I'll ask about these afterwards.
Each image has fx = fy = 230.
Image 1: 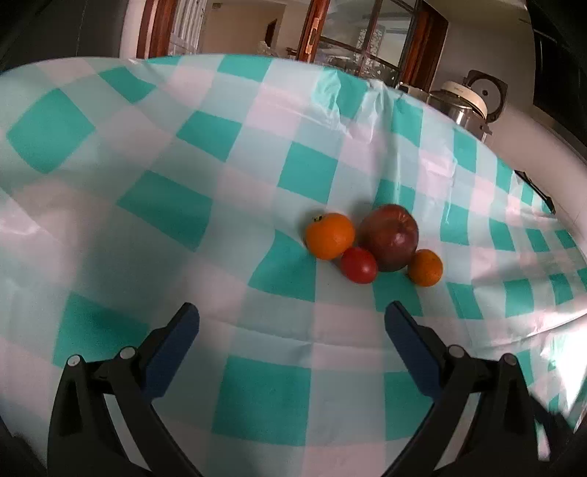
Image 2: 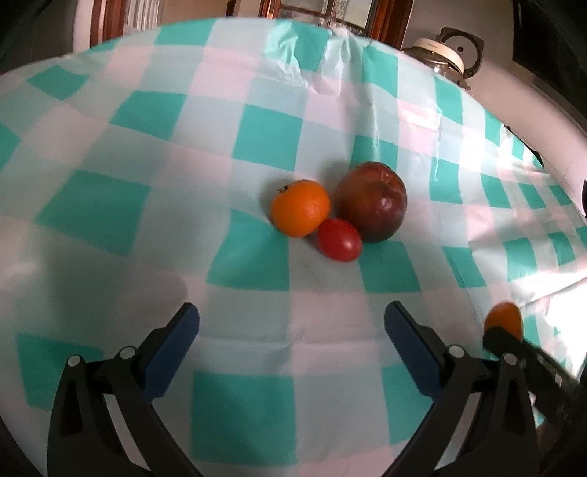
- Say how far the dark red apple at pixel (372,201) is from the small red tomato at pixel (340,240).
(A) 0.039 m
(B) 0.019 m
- (A)
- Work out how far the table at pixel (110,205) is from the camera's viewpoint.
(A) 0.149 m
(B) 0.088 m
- (B)
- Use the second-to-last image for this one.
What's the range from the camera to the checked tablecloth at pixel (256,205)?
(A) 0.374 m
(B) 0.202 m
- (B)
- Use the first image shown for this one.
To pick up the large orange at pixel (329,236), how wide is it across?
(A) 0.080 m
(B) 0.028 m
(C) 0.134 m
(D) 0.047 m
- (D)
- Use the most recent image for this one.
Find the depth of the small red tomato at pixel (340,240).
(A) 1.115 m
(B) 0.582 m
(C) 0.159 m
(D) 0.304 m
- (C)
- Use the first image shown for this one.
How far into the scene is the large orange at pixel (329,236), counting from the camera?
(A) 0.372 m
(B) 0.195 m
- (B)
